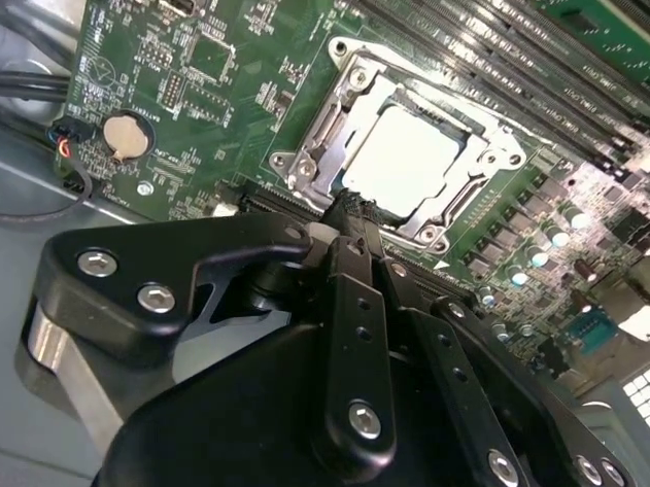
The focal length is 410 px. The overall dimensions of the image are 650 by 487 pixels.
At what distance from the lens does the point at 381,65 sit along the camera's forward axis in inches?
6.51

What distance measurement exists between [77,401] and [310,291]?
2.37 inches

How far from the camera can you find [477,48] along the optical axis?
0.163 m

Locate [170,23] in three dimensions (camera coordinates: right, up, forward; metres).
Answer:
(-0.062, 0.089, 0.163)

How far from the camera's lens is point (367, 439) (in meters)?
0.060

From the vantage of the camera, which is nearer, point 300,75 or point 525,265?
point 300,75

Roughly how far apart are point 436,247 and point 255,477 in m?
0.177

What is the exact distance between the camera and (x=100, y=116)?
18.4cm

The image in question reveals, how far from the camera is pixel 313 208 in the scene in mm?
205

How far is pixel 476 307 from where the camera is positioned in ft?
0.726

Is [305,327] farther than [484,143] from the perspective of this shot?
No

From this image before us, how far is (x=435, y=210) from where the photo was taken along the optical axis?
197mm

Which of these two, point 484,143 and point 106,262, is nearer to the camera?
point 106,262

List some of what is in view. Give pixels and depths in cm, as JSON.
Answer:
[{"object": "cpu cover", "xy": [334, 164], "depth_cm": 18.5}, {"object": "round coin battery", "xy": [130, 133], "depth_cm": 18.2}, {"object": "pale cpu", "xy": [407, 157], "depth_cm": 18.1}, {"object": "green motherboard", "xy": [200, 102], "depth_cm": 17.9}]

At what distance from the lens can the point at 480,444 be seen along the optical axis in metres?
0.067

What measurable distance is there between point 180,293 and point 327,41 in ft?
0.433

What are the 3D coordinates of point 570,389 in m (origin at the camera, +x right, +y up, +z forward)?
(0.142, -0.085, 0.235)

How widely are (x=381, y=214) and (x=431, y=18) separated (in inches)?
3.44
